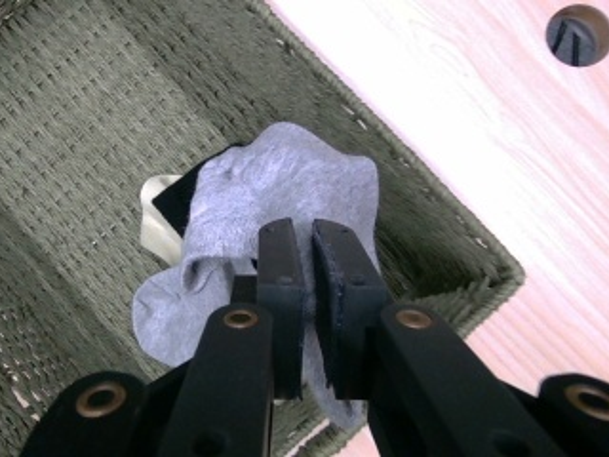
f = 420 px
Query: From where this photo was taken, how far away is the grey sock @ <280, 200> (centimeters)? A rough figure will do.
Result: 15 centimeters
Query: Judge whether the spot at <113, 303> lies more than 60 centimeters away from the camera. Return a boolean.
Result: false
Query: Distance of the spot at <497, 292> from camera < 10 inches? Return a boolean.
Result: true
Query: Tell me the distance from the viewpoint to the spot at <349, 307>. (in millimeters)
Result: 80 millimeters
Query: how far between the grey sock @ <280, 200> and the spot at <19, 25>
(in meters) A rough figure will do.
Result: 0.32 meters
